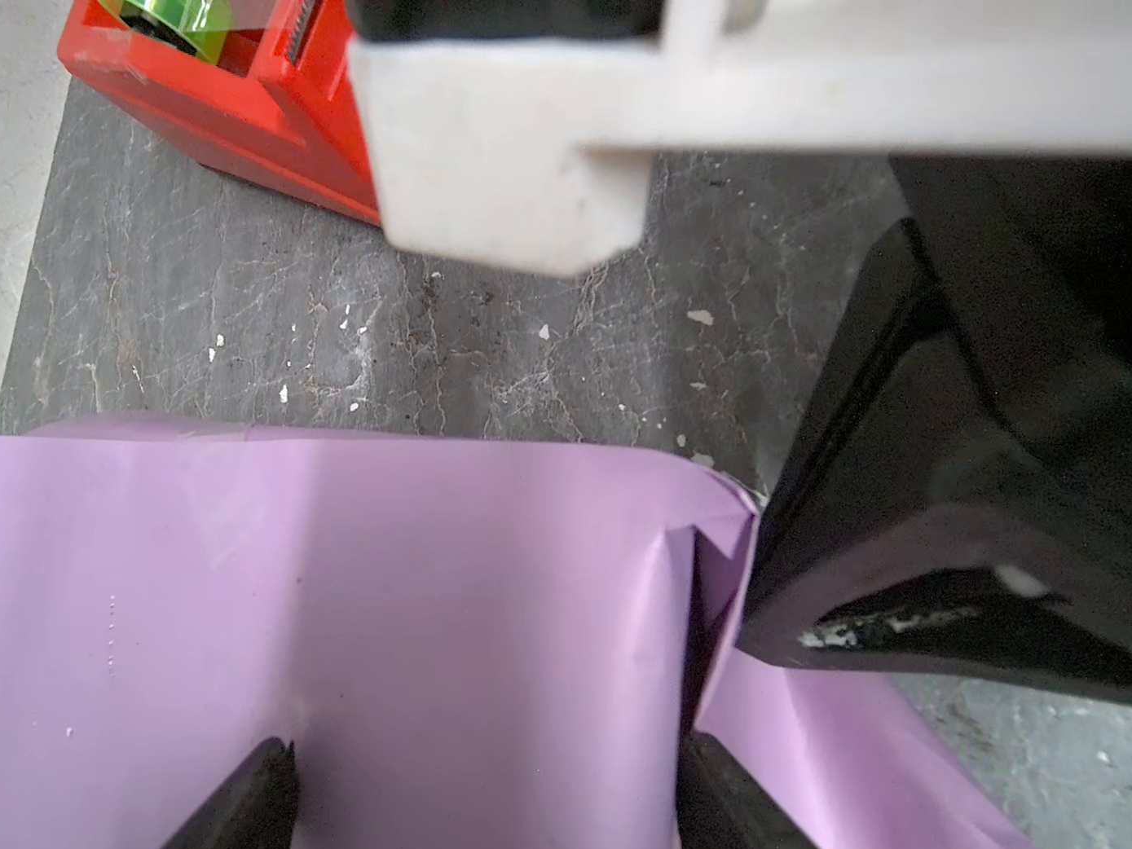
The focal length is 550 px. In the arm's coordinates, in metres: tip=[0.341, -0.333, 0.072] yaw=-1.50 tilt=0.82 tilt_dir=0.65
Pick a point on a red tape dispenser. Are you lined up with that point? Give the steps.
Red tape dispenser: at (229, 111)
Where the gripper would land if lowered vertically: (482, 780)
Gap right in the picture ≈ -0.093 m
Gap up in the picture ≈ 0.169 m
Picture right, in the arm's axes = (cos(yaw), sin(yaw)) = (cos(-1.50), sin(-1.50)) = (0.071, -0.997)
Picture up, in the arm's axes = (-sin(yaw), cos(yaw)) = (0.997, 0.071)
Move = gap right × picture right + gap up × picture up = -0.093 × (0.071, -0.997) + 0.169 × (0.997, 0.071) = (0.162, 0.105) m
Target = tip + move = (0.341, -0.333) + (0.162, 0.105) = (0.503, -0.228) m
Length of the move = √(0.162² + 0.105²) = 0.193 m
Lined up (within 0.02 m)? 0.193 ≥ 0.02, so no
